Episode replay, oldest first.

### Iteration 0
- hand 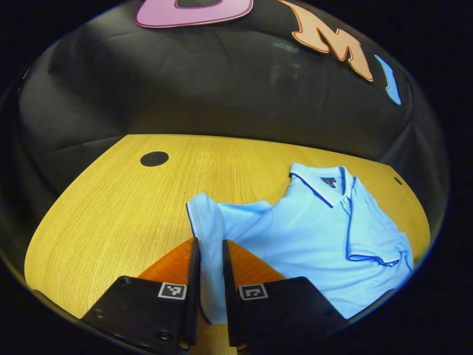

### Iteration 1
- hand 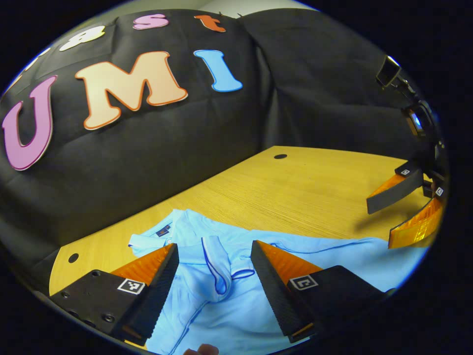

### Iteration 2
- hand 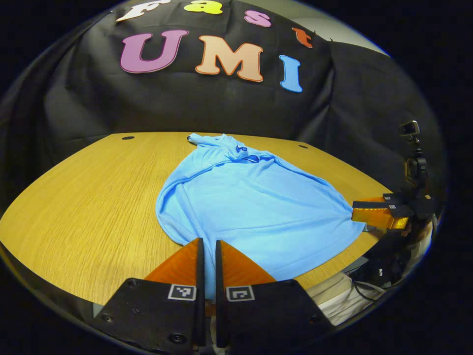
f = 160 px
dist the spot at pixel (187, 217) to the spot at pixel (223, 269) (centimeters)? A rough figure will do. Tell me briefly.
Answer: Estimated: 10 centimetres.
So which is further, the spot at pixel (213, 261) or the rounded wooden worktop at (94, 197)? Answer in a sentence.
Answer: That's the rounded wooden worktop at (94, 197).
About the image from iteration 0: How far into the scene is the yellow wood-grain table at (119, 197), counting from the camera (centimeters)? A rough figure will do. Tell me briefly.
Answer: Maybe 17 centimetres.
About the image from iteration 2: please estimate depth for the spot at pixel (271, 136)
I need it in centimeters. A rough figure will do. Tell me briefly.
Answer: 81 centimetres from the camera.
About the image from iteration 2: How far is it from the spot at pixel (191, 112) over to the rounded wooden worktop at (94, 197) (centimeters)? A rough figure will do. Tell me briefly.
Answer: About 59 centimetres, straight-line.
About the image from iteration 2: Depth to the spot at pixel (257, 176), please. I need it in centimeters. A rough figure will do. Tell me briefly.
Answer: About 32 centimetres.
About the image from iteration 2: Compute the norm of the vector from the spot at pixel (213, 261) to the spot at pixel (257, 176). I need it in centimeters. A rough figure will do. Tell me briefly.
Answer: Close to 23 centimetres.
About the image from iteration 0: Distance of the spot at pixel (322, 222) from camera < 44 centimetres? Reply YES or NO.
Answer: YES.
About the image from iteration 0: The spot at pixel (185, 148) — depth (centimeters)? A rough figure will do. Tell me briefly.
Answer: Estimated at 29 centimetres.
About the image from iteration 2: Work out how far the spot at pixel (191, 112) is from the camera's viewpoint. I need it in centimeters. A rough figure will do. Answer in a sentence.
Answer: The spot at pixel (191, 112) sits about 63 centimetres away.
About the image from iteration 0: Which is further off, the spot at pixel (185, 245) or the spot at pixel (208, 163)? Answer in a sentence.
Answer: The spot at pixel (208, 163) is the more distant one.
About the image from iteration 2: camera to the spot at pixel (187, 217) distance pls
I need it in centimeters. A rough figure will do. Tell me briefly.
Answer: Roughly 18 centimetres.
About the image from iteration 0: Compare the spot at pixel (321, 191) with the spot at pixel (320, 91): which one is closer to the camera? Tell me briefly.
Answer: The spot at pixel (321, 191).
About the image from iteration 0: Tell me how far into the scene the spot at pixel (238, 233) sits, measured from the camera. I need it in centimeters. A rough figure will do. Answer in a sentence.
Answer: It's roughly 16 centimetres from the lens.
